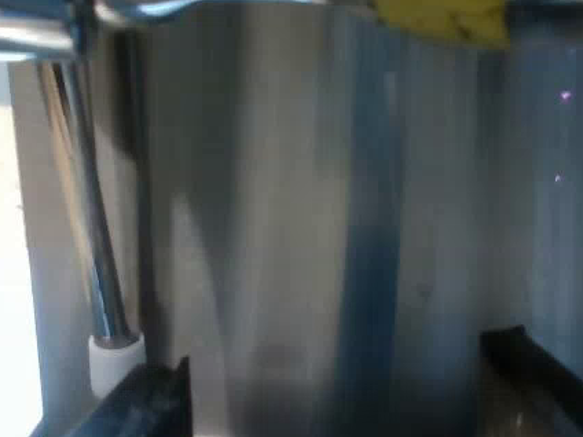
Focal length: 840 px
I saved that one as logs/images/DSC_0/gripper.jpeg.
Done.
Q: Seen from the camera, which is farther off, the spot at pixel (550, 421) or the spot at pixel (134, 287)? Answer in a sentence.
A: That's the spot at pixel (134, 287).
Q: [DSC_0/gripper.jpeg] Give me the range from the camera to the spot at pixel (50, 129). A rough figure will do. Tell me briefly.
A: 18 cm.
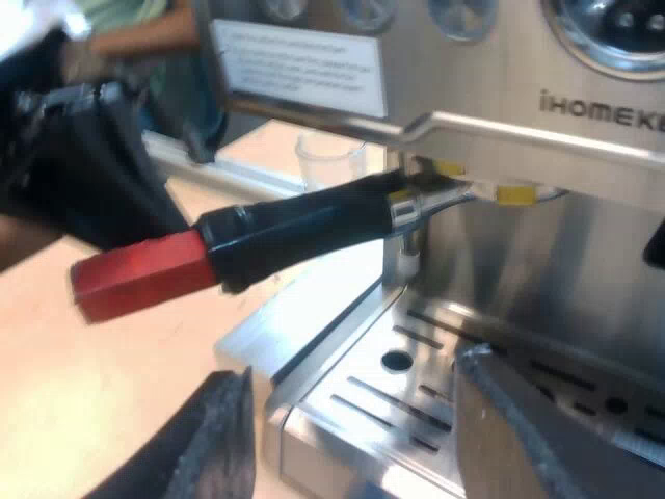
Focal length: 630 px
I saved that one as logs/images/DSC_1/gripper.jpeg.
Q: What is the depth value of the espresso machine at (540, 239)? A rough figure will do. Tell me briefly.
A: About 33 cm.
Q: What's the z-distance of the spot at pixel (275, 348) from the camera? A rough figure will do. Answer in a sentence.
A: The spot at pixel (275, 348) sits about 39 cm away.
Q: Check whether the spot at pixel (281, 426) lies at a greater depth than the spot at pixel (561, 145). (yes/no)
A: Yes
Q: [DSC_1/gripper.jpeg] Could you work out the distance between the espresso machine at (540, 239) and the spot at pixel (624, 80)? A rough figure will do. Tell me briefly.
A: Around 18 cm.
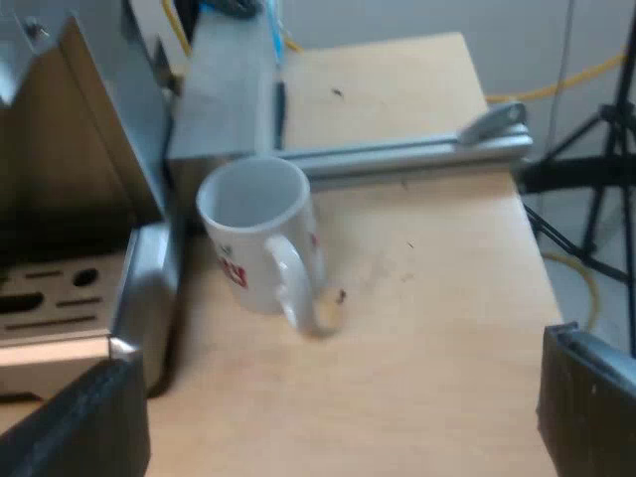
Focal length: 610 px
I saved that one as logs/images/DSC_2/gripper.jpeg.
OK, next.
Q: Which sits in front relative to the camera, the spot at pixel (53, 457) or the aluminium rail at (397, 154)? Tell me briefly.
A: The spot at pixel (53, 457), it seems.
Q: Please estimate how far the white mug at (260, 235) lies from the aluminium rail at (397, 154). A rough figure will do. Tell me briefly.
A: approx 20 cm
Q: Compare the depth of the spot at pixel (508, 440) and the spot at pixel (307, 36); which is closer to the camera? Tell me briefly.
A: Should be the spot at pixel (508, 440).
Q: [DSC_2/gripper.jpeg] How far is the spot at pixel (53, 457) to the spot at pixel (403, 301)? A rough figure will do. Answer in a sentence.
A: I'd say 41 cm.
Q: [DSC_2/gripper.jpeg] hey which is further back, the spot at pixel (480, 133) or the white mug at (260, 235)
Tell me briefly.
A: Farther: the spot at pixel (480, 133)
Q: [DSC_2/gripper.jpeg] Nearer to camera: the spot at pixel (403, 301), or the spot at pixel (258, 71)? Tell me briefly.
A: Closer: the spot at pixel (403, 301)
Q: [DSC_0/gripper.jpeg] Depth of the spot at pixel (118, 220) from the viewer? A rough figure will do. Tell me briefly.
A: About 19 cm from the camera.
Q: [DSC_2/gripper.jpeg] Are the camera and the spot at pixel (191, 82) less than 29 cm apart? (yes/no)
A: No
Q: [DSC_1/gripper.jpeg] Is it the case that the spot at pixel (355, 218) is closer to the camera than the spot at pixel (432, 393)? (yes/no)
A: Yes
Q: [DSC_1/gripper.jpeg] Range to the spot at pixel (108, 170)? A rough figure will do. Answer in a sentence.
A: I'd say 23 cm.
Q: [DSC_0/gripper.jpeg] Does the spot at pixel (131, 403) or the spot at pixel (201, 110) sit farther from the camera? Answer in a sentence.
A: The spot at pixel (201, 110) lies farther out.
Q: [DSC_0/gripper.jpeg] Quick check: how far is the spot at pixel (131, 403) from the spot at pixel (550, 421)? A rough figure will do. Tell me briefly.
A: Estimated: 5 cm.
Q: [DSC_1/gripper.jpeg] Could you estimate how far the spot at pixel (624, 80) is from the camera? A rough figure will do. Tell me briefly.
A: Roughly 15 cm from the viewpoint.
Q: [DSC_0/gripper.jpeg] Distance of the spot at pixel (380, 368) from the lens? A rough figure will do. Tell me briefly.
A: Roughly 20 cm.
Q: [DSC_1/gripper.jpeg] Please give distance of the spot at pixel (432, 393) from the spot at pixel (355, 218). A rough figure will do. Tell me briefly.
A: Just about 13 cm.
